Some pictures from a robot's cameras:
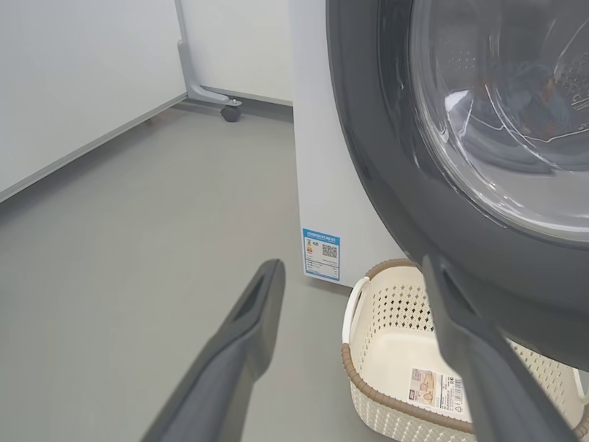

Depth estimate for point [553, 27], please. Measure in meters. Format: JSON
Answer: {"estimate_m": 0.337}
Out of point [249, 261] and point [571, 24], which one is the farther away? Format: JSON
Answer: {"estimate": "point [249, 261]"}
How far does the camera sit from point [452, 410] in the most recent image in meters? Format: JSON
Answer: {"estimate_m": 0.464}
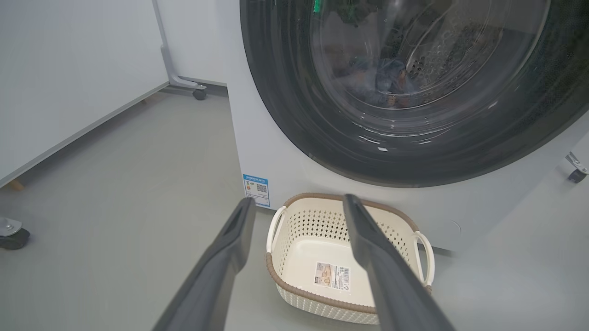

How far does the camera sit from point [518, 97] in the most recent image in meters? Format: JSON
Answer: {"estimate_m": 0.300}
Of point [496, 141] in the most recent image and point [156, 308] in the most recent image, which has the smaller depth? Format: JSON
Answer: {"estimate": "point [496, 141] in the most recent image"}
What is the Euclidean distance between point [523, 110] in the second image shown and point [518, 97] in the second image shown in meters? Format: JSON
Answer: {"estimate_m": 0.021}
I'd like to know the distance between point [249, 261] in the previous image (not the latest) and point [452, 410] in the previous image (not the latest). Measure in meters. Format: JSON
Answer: {"estimate_m": 0.399}
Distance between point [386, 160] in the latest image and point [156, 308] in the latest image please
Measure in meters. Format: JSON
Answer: {"estimate_m": 0.509}
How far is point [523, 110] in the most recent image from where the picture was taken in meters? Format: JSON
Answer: {"estimate_m": 0.305}
